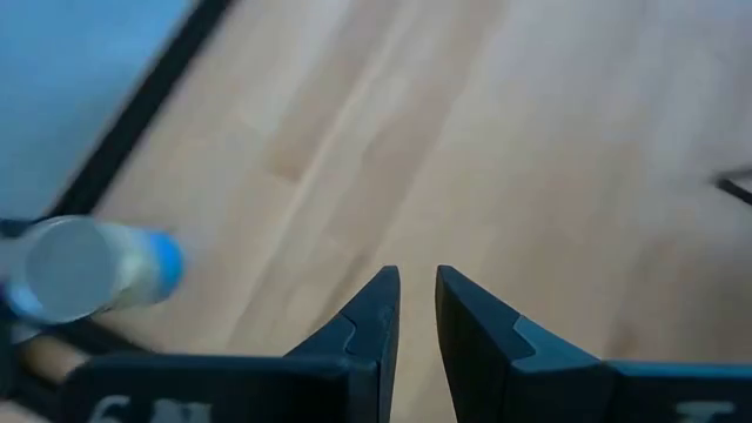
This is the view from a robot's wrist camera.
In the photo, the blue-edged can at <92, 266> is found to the left of the gripper.
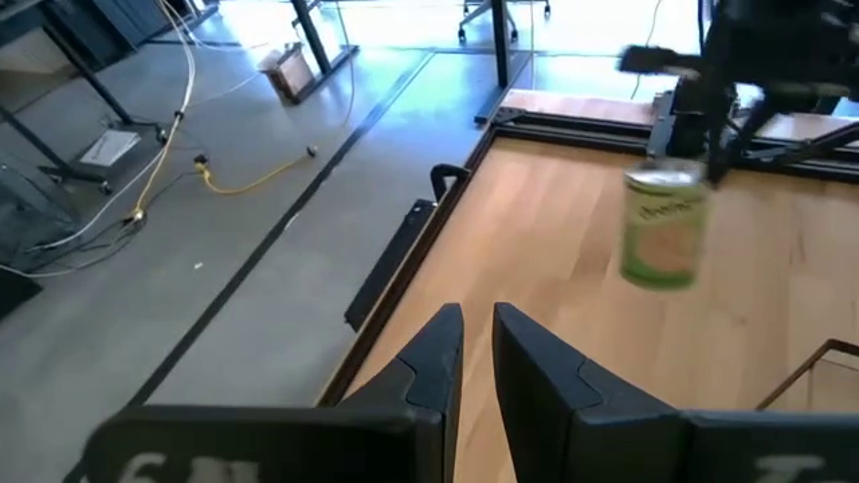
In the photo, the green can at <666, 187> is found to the right of the gripper.
